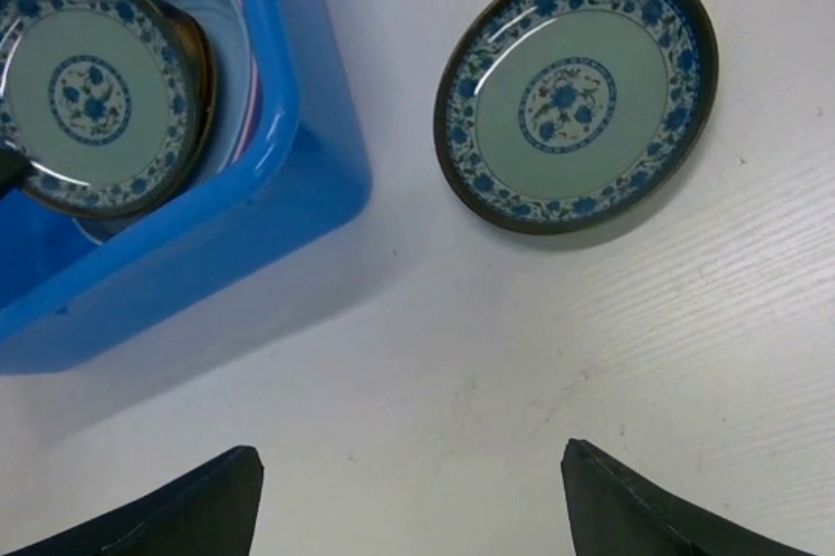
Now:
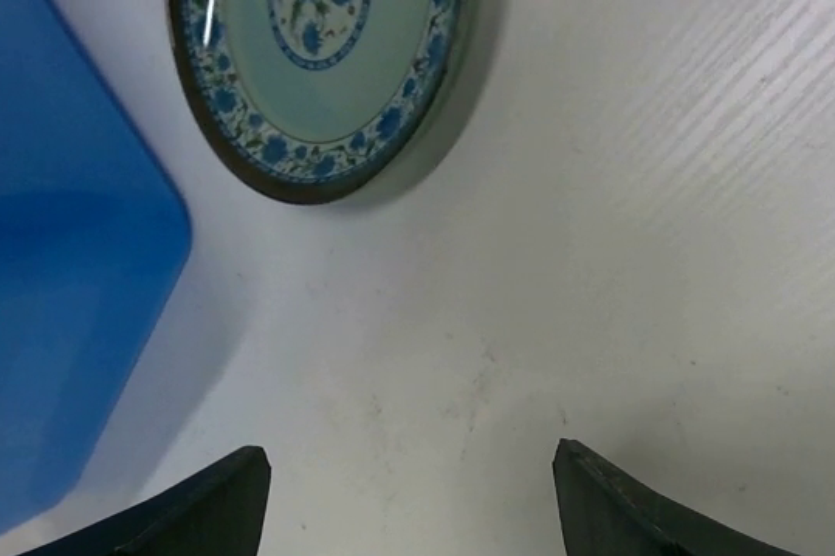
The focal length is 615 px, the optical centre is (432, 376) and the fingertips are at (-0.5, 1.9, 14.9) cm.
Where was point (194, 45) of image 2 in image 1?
[455, 91]
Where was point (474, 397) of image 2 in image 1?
[560, 399]
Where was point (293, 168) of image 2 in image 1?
[495, 200]
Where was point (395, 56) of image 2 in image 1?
[604, 170]
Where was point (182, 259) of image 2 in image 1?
[348, 219]
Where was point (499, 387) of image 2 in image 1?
[583, 398]
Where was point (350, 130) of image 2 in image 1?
[549, 197]
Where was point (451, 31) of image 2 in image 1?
[656, 174]
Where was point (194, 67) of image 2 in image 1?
[448, 104]
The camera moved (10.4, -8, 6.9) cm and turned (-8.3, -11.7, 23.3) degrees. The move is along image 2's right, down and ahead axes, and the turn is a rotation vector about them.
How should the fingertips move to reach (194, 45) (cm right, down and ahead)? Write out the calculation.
Same point in image 1: (455, 91)
Lens distortion: small
With the camera's turn undone = (455, 91) rotated by (8.3, 11.7, -23.3) degrees = (441, -38)
Shift in x = 441 − 194 = 247 px
Pixels from centre = 441 − 432 = 9 px
Depth = (focal length × move right − pixels from centre × move ahead) ÷ shift = (615 × 10.4 − 9 × 6.9) ÷ 247 = (6396 − 62.1) ÷ 247 = 6333.9 ÷ 247 = 25.6 cm
Right of the camera ≈ -10.1 cm
Down from the camera ≈ -14.0 cm
Offset = (right, down, depth) − fingertips = (-10.1, -14.0, 25.6) − (-0.5, 1.9, 14.9) = (-9.6, -15.9, 10.7) cm
Between the fingers? no
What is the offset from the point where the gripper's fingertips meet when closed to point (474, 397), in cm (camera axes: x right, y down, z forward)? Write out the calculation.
Same point in image 1: (560, 399)
Lens distortion: small
With the camera's turn undone = (560, 399) rotated by (8.3, 11.7, -23.3) degrees = (678, 227)
Shift in x = 678 − 474 = 204 px
Pixels from centre = 678 − 432 = 246 px
Depth = (focal length × move right − pixels from centre × move ahead) ÷ shift = (615 × 10.4 − 246 × 6.9) ÷ 204 = (6396 − 1697.4) ÷ 204 = 4698.6 ÷ 204 = 23.0 cm
Right of the camera = (x − centre x) × depth ÷ focal length = (474 − 432) × 23.0 ÷ 615 = 1.6 cm
Down from the camera = (y − centre y) × depth ÷ focal length = (397 − 376) × 23.0 ÷ 615 = 0.8 cm
Offset = (right, down, depth) − fingertips = (1.6, 0.8, 23.0) − (-0.5, 1.9, 14.9) = (2.1, -1.1, 8.1) cm
Between the fingers? no
